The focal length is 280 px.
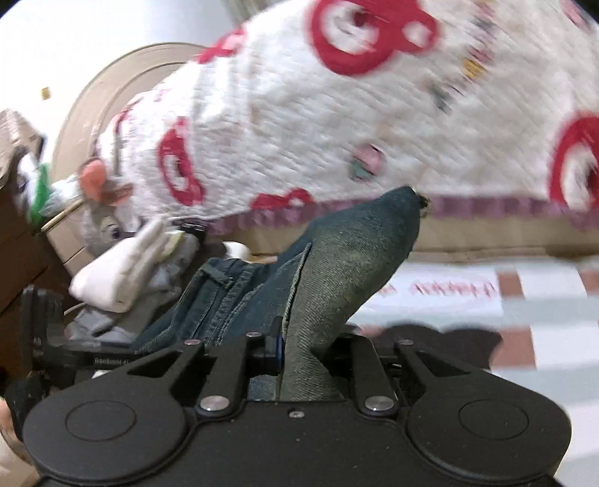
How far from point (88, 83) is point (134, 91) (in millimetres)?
289

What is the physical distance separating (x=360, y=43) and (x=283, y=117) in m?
0.209

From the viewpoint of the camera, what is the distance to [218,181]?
644 mm

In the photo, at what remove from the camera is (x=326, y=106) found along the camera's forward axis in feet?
1.474

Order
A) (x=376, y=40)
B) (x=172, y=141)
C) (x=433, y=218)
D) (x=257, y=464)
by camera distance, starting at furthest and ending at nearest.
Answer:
1. (x=172, y=141)
2. (x=433, y=218)
3. (x=376, y=40)
4. (x=257, y=464)

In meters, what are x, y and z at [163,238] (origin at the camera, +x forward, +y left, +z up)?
(0.516, 0.262, 0.048)

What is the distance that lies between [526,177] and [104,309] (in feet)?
2.646

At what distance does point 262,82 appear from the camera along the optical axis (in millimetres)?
475

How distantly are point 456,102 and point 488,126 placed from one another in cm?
6.4

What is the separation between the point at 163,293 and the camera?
1.645 ft

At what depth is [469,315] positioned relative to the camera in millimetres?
371

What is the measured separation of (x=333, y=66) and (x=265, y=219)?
372 mm

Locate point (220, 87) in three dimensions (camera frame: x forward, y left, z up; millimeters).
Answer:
(524, 167, 390)

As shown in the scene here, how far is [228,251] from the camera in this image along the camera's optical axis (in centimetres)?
67.4

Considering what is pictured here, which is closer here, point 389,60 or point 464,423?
point 464,423

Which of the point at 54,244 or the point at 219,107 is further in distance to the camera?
the point at 54,244

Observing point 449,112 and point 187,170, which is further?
point 187,170

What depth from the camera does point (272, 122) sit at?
1.677 feet

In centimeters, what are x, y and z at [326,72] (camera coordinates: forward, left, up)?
(41.3, -5.4, 33.4)

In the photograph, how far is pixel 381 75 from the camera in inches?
14.74

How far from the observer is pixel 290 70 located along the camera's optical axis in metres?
0.441

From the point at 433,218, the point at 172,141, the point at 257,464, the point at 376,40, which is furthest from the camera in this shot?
the point at 172,141

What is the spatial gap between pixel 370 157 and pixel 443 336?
32.6cm
